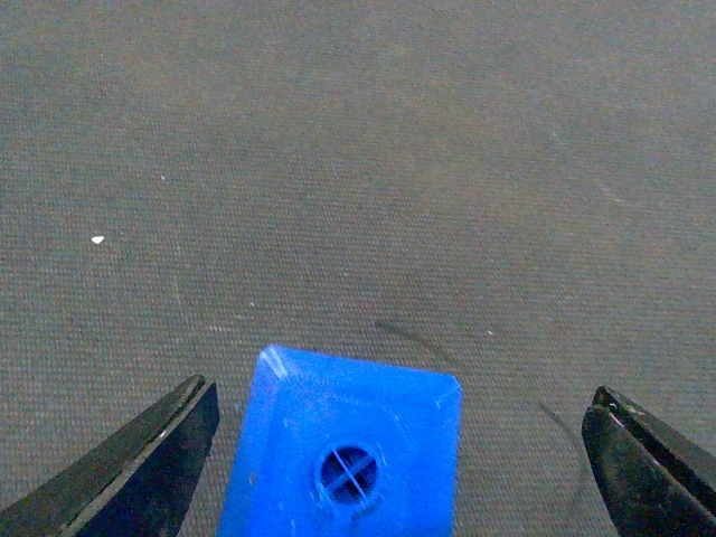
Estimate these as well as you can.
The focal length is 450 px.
Q1. 10 in — is point x=459, y=321 closer than that to the camera?
A1. yes

Q2. Measure how far point x=182, y=28 and point x=73, y=282 are from each other. Report lengths in inches.
A2. Estimated: 5.2 in.

Q3. Is it point x=73, y=282 or point x=182, y=28 that's farther from the camera?
A3. Point x=182, y=28 is the more distant one.

Q4. Would you say point x=411, y=128 sits under 4 in away from the camera?
A4. no

Q5. How far into the scene is point x=128, y=150, counting from the camera? Report lengths in inches.
A5. I'd say 7.3 in.

